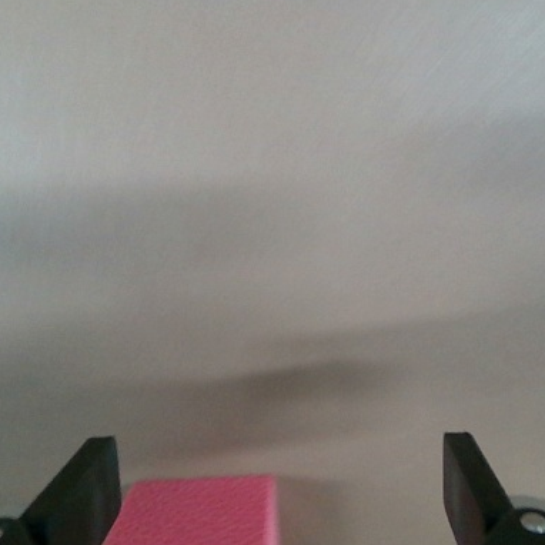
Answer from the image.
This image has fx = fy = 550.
Estimate how far the red foam cube at [193, 527] sits to the left or right of the gripper tips. [centimeters]
Answer:
3.8 left
What forward distance along the tool axis separates the fingertips from the red foam cube at [193, 527]? [centimeters] Digits only.
Answer:
4.1
Based on the hand-eye camera, up or down to aim at the red foam cube at [193, 527]?
Answer:
down
